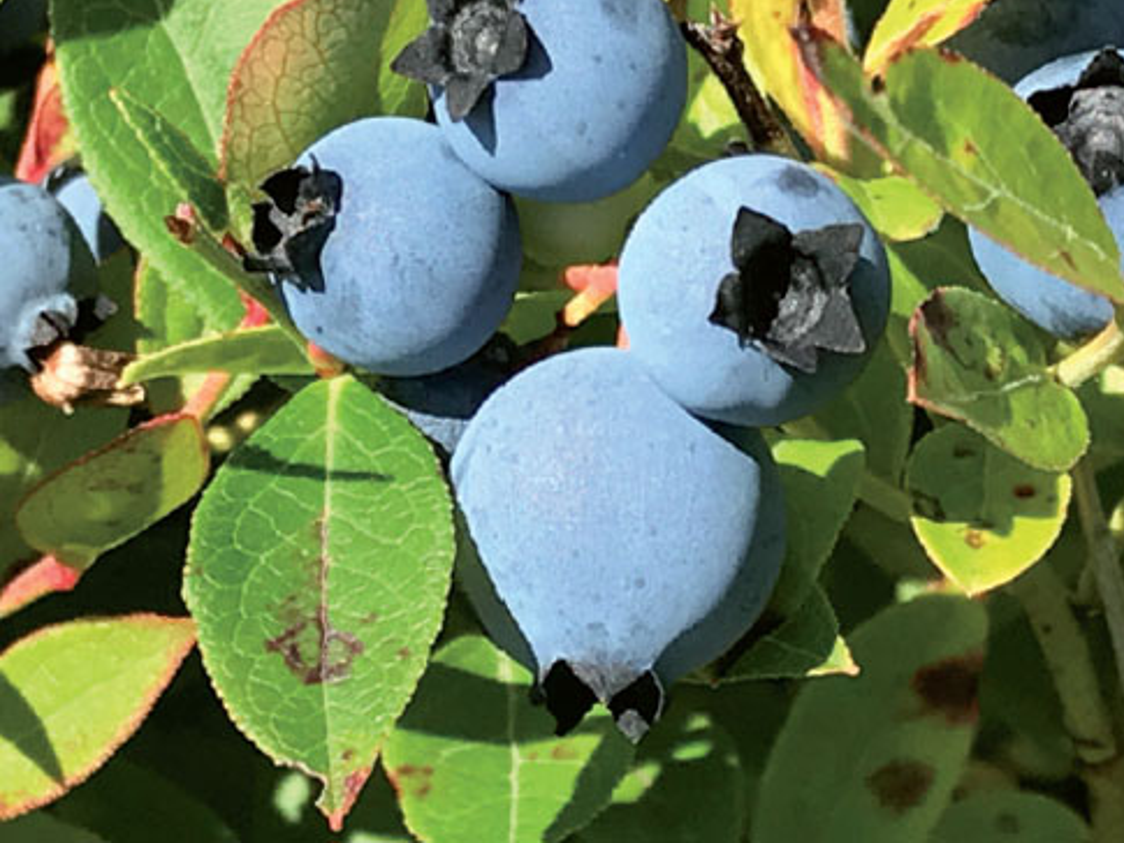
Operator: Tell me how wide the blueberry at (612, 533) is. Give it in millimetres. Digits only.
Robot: 11
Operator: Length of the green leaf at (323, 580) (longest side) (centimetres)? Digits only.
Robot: 1.5
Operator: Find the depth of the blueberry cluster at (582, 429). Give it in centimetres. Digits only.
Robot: 9.3
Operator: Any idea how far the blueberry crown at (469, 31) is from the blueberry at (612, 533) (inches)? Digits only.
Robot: 0.7
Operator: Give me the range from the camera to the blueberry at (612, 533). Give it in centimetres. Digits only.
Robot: 9.2
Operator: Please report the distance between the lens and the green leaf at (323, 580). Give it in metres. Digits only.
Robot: 0.098
